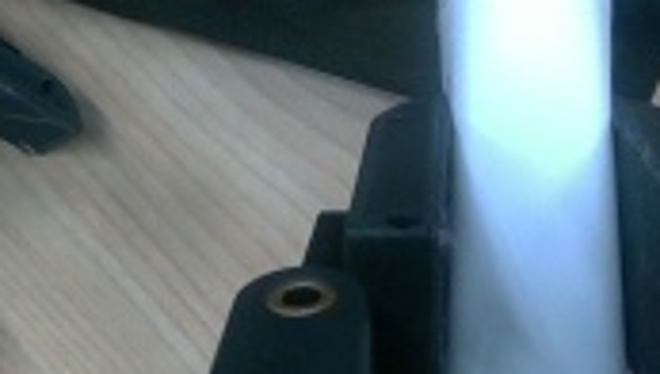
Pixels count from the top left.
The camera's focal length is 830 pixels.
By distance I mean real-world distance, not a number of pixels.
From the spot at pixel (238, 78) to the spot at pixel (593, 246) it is 149 mm.
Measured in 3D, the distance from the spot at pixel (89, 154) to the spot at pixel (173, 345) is 54 mm.
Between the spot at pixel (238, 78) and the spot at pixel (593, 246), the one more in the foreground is the spot at pixel (593, 246).
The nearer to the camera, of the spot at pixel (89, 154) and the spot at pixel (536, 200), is the spot at pixel (536, 200).
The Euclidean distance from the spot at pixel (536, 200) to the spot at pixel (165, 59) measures 155 mm.
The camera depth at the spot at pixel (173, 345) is 188 mm.
